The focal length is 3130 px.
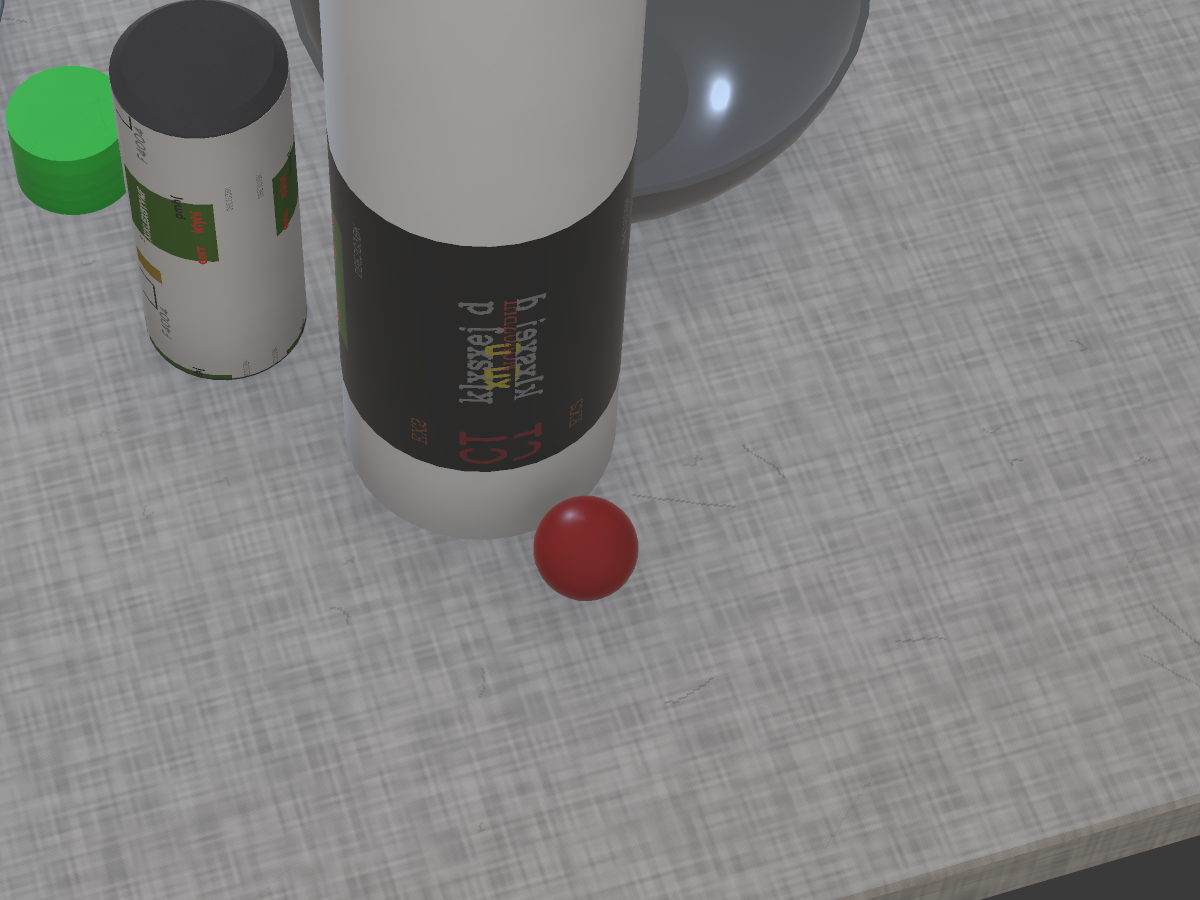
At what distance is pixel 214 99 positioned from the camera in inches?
35.98

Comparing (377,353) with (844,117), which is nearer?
(377,353)

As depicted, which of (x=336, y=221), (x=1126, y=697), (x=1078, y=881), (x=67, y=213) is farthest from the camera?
(x=1078, y=881)

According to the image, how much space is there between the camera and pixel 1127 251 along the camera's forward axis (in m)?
1.064

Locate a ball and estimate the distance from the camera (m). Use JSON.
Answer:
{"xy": [585, 548], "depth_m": 0.956}

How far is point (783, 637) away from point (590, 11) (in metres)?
0.252

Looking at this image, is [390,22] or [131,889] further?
[131,889]

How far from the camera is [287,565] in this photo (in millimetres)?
984

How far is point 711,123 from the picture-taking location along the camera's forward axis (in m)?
1.079

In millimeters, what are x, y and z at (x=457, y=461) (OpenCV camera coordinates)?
(-44, 4, 954)

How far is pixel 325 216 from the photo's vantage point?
1060 mm

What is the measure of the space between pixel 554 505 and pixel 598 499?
0.082 feet

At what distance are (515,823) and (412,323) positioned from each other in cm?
15.6

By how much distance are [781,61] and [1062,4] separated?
0.117 meters

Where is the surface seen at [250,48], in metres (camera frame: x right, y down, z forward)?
(-0.103, -0.119, 0.925)

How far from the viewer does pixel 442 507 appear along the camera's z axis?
0.978 m

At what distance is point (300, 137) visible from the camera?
107.8cm

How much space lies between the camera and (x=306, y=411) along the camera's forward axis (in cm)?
101.6

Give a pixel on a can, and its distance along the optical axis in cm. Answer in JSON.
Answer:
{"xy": [211, 185], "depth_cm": 93.1}
